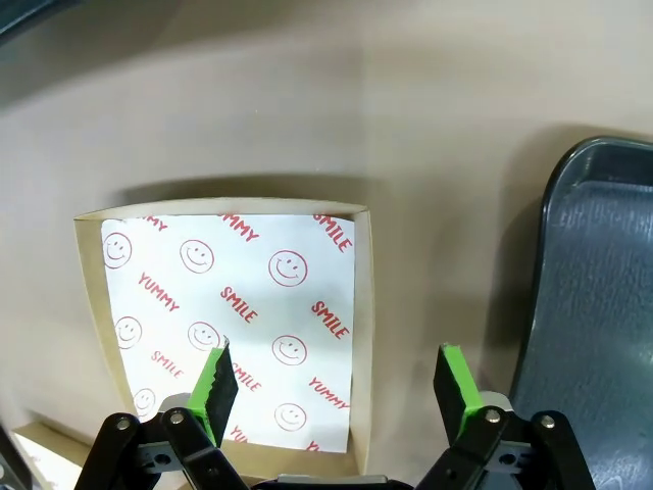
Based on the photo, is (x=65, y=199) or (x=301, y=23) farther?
(x=65, y=199)

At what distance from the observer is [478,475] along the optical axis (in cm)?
6.9

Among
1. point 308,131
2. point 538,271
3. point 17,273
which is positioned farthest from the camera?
point 17,273

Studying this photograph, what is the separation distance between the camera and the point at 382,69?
13.7 centimetres

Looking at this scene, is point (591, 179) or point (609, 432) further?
point (609, 432)

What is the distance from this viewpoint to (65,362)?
21.3cm

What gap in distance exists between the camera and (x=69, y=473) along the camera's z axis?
0.238 meters

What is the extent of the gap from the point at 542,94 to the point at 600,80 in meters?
0.035

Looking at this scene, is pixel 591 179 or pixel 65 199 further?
pixel 65 199

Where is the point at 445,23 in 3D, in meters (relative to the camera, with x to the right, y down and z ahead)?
(0.049, -0.095, 0.127)

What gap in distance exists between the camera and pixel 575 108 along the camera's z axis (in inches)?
5.09

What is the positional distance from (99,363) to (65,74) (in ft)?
0.595

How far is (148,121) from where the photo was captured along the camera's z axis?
15.5cm

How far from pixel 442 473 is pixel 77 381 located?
260mm

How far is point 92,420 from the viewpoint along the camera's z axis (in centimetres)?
22.9

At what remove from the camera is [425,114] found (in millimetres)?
140

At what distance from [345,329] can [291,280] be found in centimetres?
3.5

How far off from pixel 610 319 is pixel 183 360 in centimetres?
23.2

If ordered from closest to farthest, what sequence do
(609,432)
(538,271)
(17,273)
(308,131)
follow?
1. (538,271)
2. (308,131)
3. (609,432)
4. (17,273)

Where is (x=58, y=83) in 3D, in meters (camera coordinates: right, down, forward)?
(-0.151, -0.096, 0.153)

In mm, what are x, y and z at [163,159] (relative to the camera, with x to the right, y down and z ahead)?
(-77, -44, 159)

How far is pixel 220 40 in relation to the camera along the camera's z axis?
140 mm

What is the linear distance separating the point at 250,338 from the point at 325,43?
14.3cm
